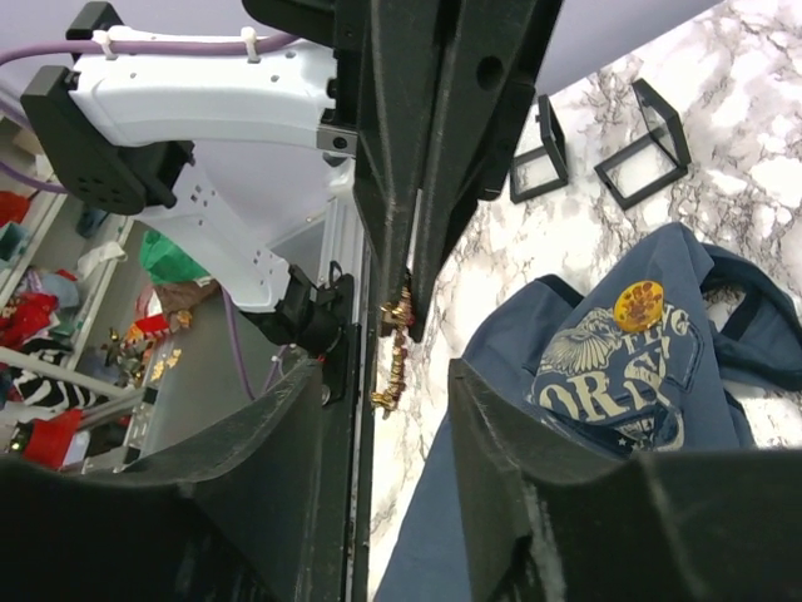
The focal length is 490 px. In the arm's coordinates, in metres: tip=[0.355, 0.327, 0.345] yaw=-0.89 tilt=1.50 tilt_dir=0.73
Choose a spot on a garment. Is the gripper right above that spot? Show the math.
Garment: at (619, 391)
Where the gripper would land: (638, 531)
Offset right in the picture: about 0.023 m (measured parallel to the ground, though from here the point appears left of the landing spot)
Offset up in the picture: about 0.084 m
Picture right, in the arm's axes = (cos(yaw), sin(yaw)) = (cos(-0.89), sin(-0.89)) = (0.629, -0.777)
Picture up, in the arm's axes = (-sin(yaw), cos(yaw)) = (0.777, 0.629)
Move = offset right * picture right + offset up * picture up = 0.023 * (0.629, -0.777) + 0.084 * (0.777, 0.629) = (0.080, 0.035) m
Target = tip + move = (0.355, 0.327) + (0.080, 0.035) = (0.435, 0.362) m
Length of the move = sqrt(0.080^2 + 0.035^2) = 0.087 m
Lined up (within 0.02 m)? 0.087 >= 0.02, so no
